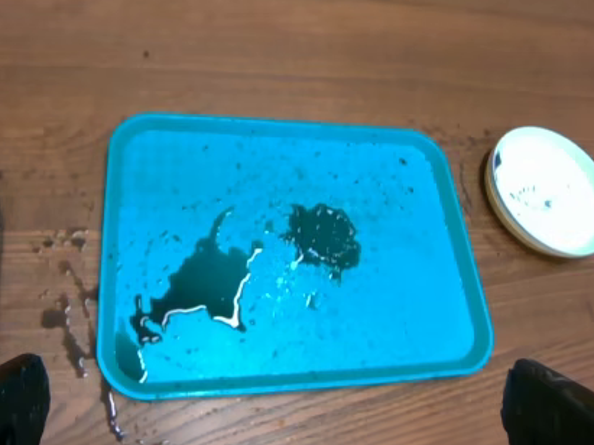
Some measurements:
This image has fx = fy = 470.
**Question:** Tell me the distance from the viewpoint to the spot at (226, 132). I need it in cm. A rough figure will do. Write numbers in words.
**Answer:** fifty-five centimetres

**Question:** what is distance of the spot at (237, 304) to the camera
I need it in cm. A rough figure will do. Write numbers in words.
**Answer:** forty-seven centimetres

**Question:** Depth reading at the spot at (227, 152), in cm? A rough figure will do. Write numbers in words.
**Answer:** fifty-four centimetres

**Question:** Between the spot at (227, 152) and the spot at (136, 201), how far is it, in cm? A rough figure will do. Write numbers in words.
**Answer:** twelve centimetres

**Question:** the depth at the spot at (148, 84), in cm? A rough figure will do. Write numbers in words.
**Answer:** fifty-five centimetres

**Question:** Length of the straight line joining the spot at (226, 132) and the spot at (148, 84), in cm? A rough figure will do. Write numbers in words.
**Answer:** eleven centimetres

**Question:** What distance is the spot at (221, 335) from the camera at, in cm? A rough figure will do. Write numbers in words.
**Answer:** forty-six centimetres

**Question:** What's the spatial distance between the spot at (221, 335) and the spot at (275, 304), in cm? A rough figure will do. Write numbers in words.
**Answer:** six centimetres

